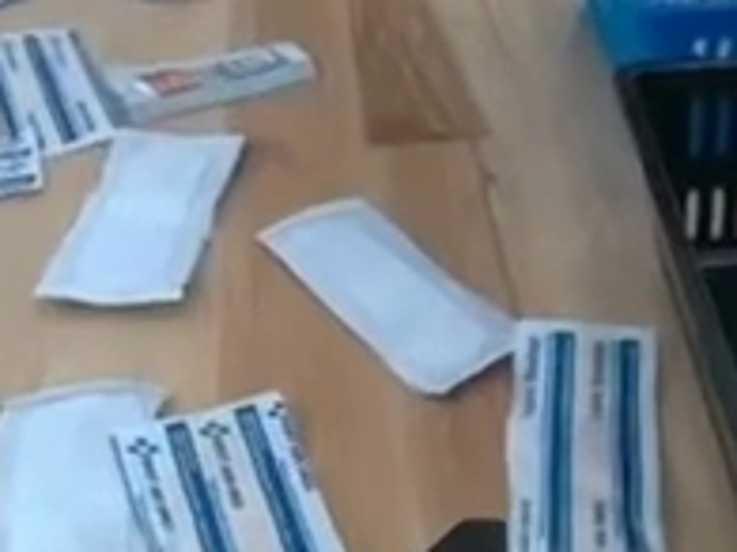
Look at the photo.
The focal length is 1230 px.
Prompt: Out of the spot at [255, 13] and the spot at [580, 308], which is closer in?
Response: the spot at [580, 308]

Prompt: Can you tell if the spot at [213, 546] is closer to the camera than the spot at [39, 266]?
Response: yes

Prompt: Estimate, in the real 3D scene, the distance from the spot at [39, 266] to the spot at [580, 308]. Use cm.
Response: 14.6 centimetres

